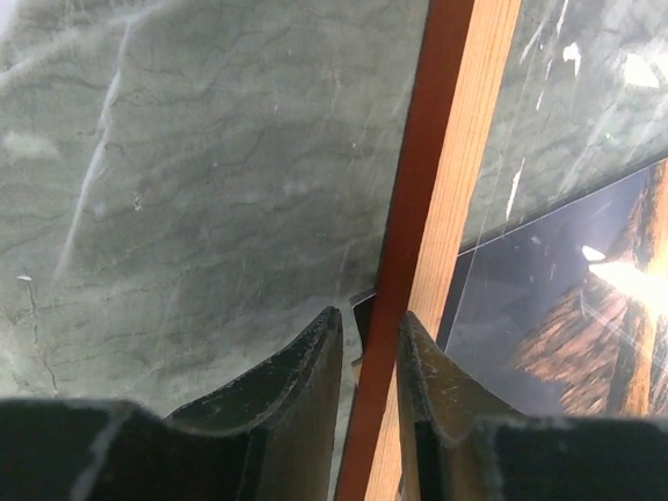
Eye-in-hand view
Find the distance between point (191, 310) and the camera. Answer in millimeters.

Approximately 143 mm.

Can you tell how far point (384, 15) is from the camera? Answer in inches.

Approximately 5 in.

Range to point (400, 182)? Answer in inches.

Approximately 6 in.

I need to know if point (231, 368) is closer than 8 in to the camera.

Yes.

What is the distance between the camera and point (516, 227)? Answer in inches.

Approximately 7 in.

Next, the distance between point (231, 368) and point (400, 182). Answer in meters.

Approximately 0.08 m.

